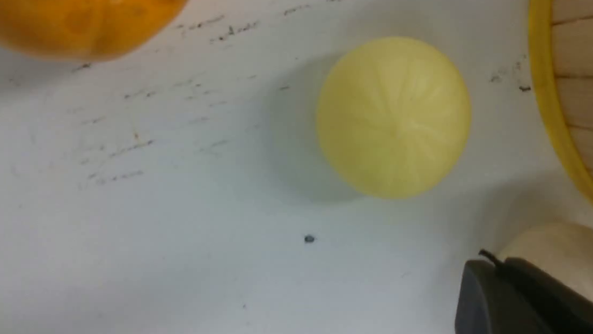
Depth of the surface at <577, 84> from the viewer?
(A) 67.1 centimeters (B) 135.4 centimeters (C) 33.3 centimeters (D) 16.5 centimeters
D
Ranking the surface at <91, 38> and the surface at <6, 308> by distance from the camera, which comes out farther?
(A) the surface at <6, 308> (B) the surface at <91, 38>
A
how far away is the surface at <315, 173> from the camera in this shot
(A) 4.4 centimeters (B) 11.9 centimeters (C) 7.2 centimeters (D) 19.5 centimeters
D
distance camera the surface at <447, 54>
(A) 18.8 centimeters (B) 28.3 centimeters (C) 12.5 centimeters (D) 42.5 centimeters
A
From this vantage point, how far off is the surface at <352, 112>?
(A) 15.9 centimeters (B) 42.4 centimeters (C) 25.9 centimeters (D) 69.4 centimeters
A
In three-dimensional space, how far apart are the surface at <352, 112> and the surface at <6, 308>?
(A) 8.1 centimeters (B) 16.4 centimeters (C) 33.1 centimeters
B
